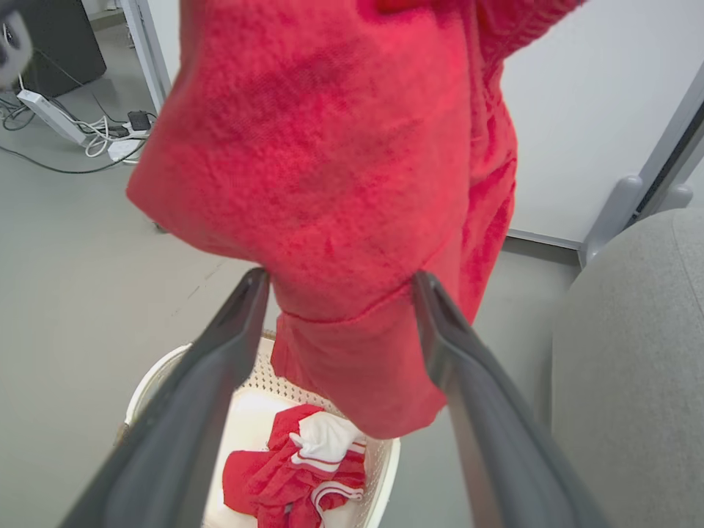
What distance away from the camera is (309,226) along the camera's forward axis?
0.10 meters

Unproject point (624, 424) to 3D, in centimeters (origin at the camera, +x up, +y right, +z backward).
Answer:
(-13.2, 22.4, -29.0)

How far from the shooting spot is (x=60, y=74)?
1.57 m

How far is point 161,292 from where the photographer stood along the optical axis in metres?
0.72

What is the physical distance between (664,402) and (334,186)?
31.9 centimetres

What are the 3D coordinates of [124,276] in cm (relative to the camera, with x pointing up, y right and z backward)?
(-2.6, -49.2, -75.2)

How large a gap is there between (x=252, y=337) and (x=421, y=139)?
6.6cm

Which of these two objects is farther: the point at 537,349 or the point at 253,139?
the point at 537,349

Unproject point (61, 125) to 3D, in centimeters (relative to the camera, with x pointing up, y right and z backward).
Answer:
(43.6, -91.5, -106.5)

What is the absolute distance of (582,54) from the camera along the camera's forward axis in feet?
1.71

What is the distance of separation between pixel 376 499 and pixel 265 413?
0.26m

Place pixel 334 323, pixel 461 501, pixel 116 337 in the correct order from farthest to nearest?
1. pixel 116 337
2. pixel 461 501
3. pixel 334 323

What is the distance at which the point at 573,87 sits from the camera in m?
0.56

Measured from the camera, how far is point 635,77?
51.8cm

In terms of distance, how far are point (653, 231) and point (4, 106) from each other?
2.14 m

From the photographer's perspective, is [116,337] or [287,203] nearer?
[287,203]

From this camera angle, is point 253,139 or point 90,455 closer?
point 253,139

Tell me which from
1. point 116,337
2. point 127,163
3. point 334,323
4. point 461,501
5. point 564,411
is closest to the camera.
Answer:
point 334,323

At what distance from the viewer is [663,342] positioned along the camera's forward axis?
0.29 meters

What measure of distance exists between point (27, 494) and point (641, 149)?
106.9 centimetres

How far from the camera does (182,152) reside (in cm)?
8.3

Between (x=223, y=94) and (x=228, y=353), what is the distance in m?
0.06

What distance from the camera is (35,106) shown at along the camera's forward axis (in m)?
0.97
